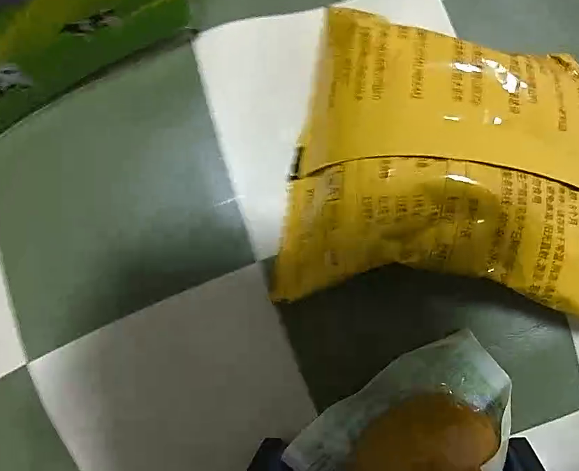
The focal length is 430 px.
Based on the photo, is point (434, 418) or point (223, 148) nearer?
point (434, 418)

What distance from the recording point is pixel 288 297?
4.16 inches

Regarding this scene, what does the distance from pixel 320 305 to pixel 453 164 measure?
0.157 ft

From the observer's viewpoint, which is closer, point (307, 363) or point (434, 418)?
point (434, 418)

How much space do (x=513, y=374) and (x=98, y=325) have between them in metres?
0.12

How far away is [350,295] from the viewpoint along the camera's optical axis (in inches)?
4.22

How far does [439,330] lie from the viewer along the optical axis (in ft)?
0.34

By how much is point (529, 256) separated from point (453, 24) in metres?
0.07

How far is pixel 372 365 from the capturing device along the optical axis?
0.10 metres

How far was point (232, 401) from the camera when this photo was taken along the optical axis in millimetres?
104

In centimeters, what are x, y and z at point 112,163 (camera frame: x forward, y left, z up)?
(11.6, 5.2, 2.2)

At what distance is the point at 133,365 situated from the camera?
0.11m

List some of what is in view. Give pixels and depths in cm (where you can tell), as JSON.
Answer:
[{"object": "snack box", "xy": [6, 19]}, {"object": "checkered tablecloth", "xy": [125, 404], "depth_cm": 10.6}, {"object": "big yellow snack bag", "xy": [452, 165], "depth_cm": 9.5}]

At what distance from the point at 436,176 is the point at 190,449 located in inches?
3.66

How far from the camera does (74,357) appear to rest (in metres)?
0.11

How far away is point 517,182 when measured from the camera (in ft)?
0.30

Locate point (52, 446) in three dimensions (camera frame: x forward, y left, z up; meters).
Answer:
(0.104, 0.076, -0.056)
